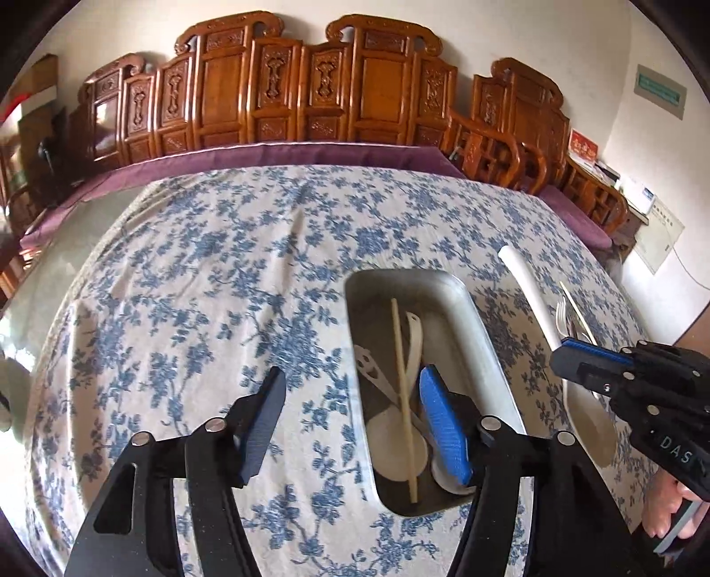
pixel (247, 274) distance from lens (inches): 12
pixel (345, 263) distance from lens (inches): 13
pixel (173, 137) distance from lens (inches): 35
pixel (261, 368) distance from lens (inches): 9
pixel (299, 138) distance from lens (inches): 40
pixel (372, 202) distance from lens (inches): 18
